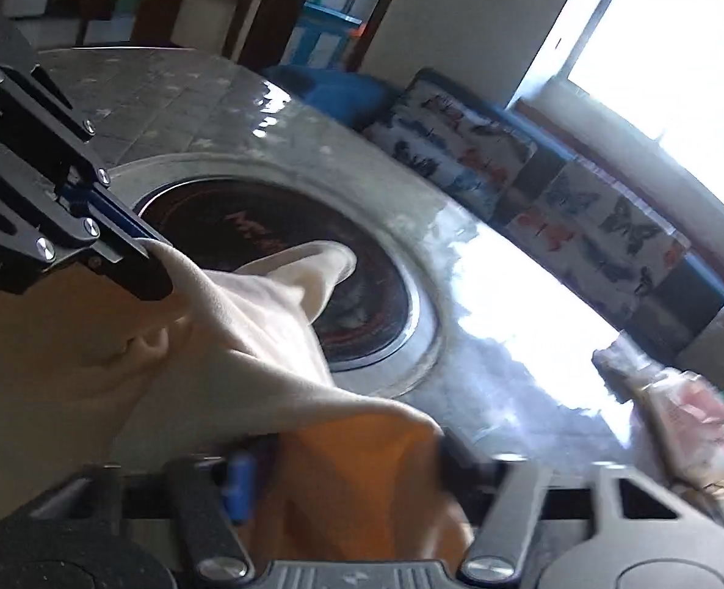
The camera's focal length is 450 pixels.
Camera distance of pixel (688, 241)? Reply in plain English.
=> Along the camera's viewing axis, pixel (688, 241) is 56.9 in out.
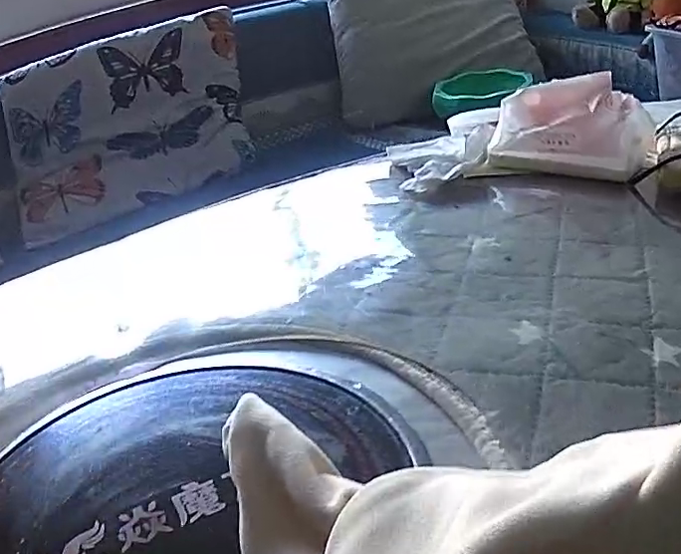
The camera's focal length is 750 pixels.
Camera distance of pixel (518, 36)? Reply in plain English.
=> Along the camera's viewing axis, pixel (518, 36) is 80.8 in out.
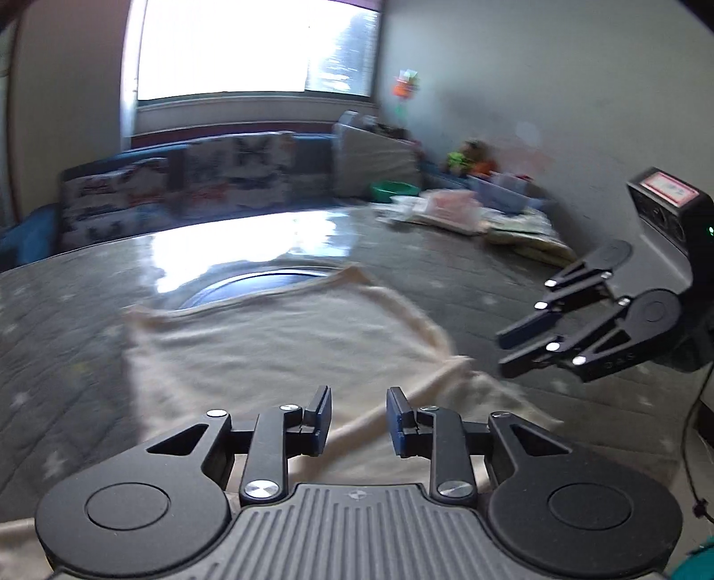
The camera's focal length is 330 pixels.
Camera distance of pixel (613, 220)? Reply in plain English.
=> Along the camera's viewing axis, pixel (613, 220) is 49.8 in out.
